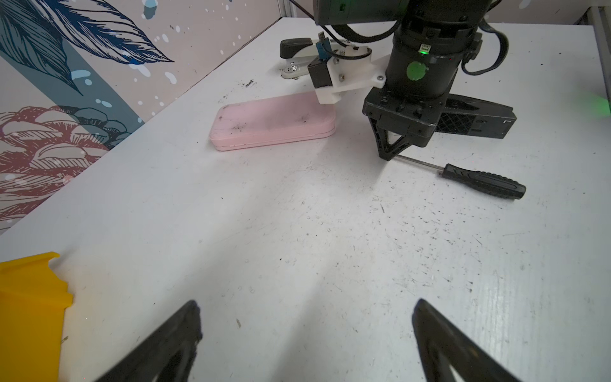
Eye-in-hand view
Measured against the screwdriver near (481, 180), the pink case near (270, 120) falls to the left in the image.
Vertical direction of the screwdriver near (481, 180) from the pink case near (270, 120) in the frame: down
